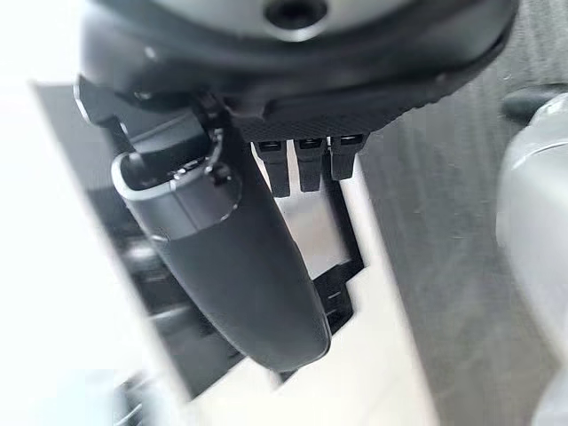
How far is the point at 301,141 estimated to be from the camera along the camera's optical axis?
0.12m

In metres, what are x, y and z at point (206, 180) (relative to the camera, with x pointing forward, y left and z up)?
(0.062, 0.018, 0.010)

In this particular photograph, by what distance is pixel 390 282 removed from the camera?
88.9 centimetres

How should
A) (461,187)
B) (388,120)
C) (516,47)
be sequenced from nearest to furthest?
(388,120) < (516,47) < (461,187)

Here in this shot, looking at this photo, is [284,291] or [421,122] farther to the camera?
[421,122]

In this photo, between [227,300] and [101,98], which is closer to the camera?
[101,98]

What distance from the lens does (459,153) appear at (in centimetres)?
65.3

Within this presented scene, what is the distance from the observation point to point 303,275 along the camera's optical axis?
0.09 metres

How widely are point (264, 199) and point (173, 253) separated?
2.8cm

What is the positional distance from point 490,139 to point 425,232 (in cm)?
28.8

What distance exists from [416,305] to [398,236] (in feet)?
0.81

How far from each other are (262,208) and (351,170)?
3.54 inches

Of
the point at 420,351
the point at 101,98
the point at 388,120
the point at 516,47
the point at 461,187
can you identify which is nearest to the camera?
the point at 101,98

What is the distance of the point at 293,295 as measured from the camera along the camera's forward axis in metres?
0.09

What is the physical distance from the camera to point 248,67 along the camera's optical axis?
50mm

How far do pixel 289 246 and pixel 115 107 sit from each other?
5.8cm

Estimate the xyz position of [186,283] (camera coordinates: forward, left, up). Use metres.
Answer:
(0.077, 0.028, -0.018)

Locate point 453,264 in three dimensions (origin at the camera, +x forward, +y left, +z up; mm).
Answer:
(757, -481, -121)

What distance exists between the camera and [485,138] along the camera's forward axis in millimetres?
603

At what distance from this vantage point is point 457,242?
2.382 feet

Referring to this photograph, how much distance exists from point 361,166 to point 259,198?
2.775 feet

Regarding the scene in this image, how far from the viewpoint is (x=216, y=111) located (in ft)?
0.21

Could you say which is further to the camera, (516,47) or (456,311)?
(456,311)
